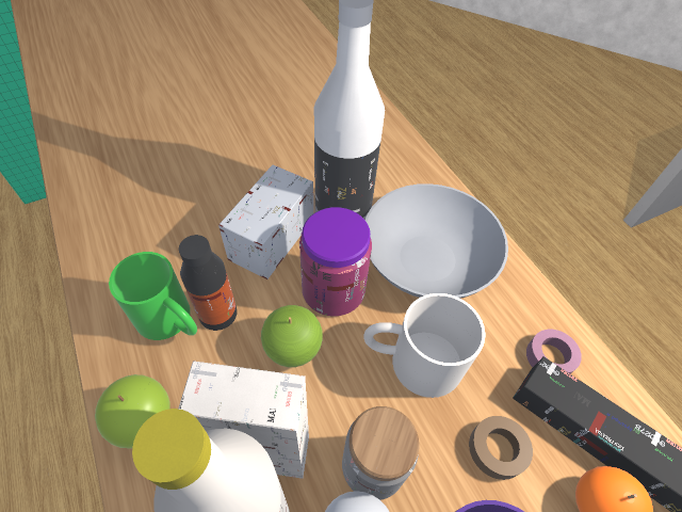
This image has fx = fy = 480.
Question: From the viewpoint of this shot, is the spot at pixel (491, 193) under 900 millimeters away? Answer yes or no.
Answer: no

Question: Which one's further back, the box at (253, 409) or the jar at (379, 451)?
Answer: jar

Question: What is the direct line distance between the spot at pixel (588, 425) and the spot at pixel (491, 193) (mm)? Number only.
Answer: 1566

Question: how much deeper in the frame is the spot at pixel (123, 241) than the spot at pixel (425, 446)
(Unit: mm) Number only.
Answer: 133

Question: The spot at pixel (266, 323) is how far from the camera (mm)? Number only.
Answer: 508

